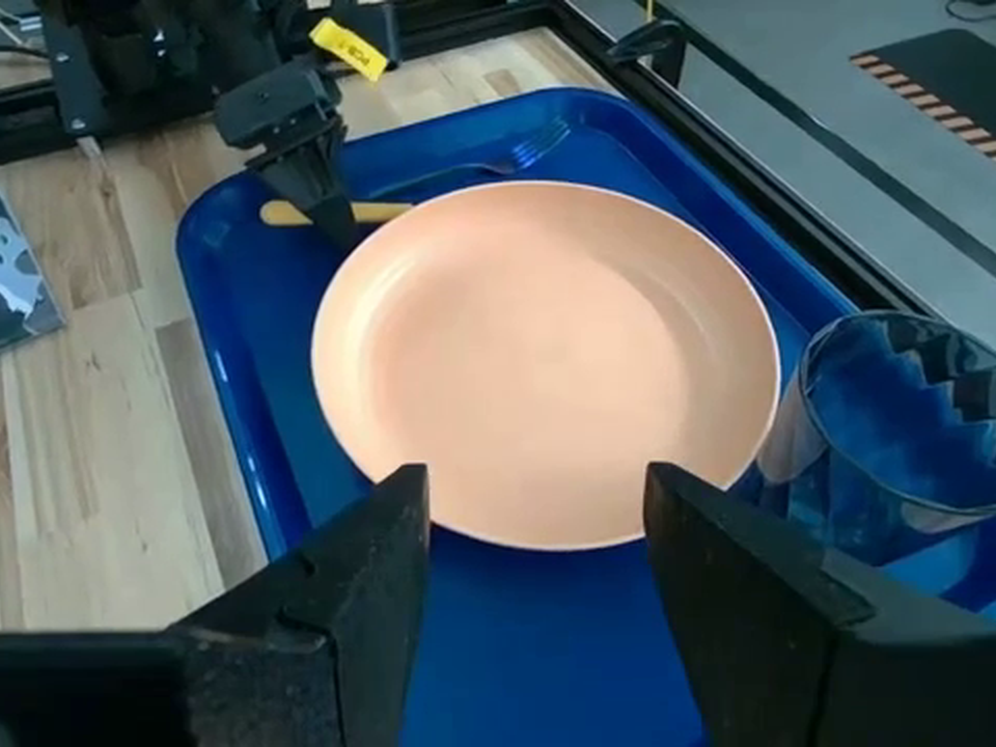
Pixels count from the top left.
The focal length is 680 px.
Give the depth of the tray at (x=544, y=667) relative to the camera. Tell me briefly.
299 mm, roughly.

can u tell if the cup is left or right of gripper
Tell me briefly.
Right, judging by the image.

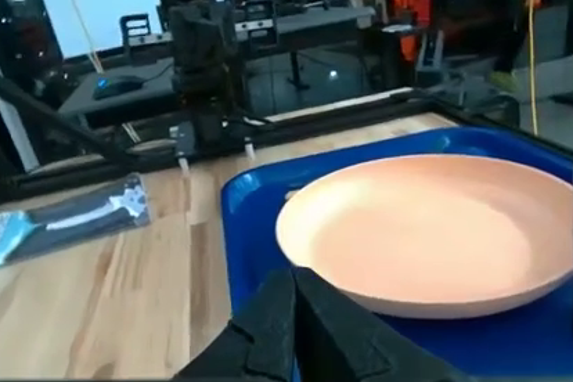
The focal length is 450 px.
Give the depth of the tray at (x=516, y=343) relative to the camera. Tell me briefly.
284 mm, roughly.

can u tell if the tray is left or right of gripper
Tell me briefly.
Right, judging by the image.

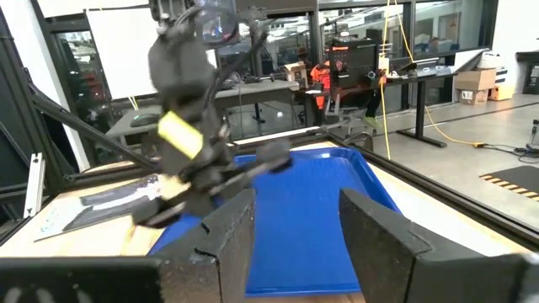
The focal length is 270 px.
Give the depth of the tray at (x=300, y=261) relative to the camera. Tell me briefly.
345 mm, roughly.

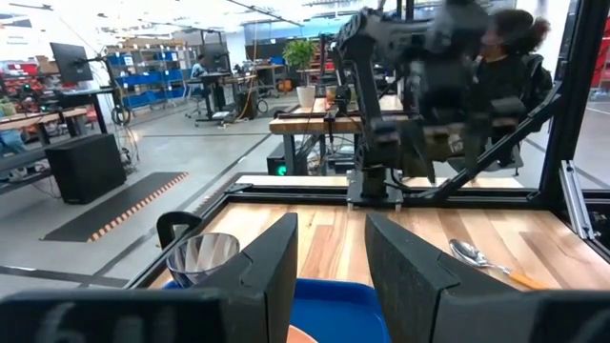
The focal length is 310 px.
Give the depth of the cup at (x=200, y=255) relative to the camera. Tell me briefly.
418 mm, roughly.

